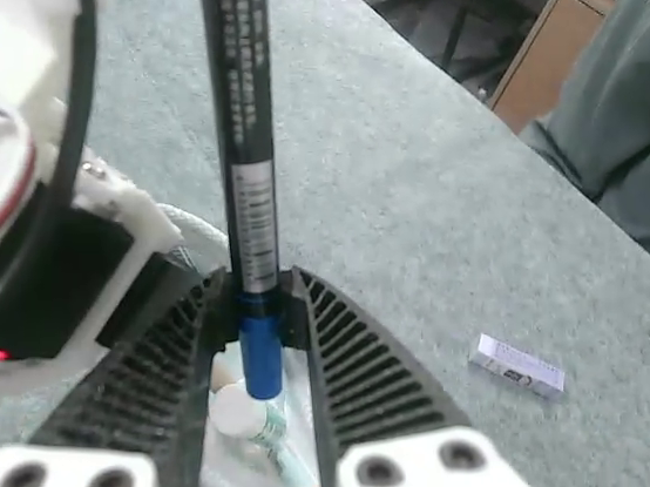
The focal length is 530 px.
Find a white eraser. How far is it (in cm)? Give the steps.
Position in the image: (494, 356)
Edge pixels: (514, 380), (526, 353)
Size in the image = √((526 − 514)² + (380 − 353)²) = 30 px
True size ≈ 2.1 cm
Depth = focal length × true size / size in the image = 530 × 2.1 / 30 = 37.1 cm
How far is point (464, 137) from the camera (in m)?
0.51
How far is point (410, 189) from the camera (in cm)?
45.7
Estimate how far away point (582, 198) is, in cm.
48.3
